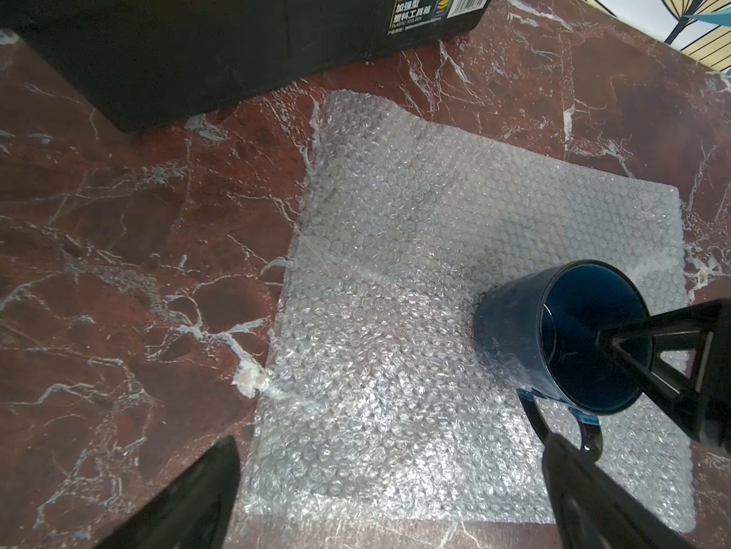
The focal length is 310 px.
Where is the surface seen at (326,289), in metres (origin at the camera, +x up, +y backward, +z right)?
(-0.011, -0.244, -0.029)

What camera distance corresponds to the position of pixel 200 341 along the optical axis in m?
0.22

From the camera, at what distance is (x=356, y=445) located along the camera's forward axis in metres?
0.23

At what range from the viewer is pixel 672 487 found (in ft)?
0.88

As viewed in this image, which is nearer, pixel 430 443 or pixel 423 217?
pixel 430 443

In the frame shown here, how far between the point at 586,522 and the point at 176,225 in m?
0.27

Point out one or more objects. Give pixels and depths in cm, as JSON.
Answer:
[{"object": "mug", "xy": [512, 332], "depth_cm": 20.9}]

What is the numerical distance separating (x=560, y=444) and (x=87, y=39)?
0.25m

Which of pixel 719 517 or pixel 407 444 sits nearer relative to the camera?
pixel 407 444

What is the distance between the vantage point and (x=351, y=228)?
0.25m

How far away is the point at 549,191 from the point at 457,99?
0.12m

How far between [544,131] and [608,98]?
0.342 feet

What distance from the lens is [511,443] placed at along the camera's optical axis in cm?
24.9

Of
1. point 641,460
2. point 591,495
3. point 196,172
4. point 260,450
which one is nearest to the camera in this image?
point 591,495

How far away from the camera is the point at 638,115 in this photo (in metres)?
0.33

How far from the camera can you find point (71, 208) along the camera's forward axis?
22.5 centimetres

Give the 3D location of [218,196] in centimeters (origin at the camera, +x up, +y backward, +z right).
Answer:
(5.5, -24.1, -11.0)

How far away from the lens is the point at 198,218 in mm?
237
